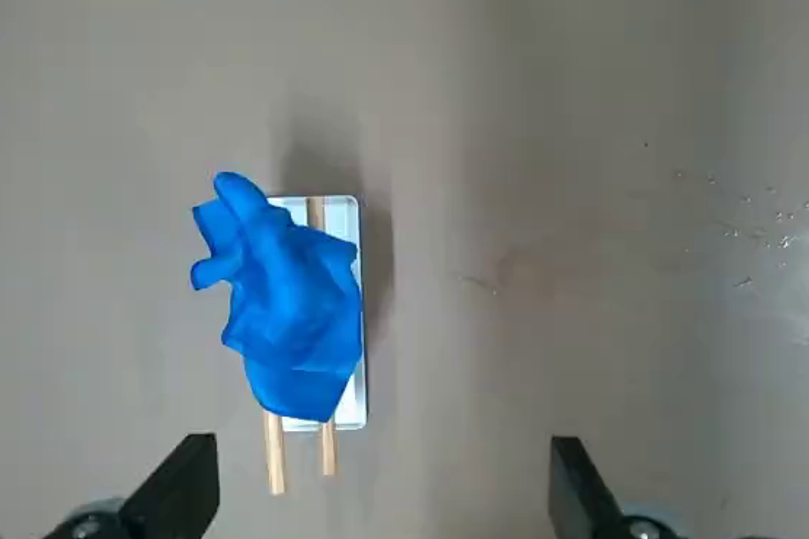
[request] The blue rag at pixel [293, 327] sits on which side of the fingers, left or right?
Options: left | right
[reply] left
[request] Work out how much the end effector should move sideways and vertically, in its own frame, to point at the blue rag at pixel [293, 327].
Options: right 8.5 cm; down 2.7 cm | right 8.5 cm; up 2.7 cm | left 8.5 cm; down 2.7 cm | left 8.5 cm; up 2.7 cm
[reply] left 8.5 cm; down 2.7 cm
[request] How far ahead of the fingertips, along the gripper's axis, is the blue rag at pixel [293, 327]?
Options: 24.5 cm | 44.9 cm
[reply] 24.5 cm
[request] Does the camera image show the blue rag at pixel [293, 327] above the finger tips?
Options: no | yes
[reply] yes
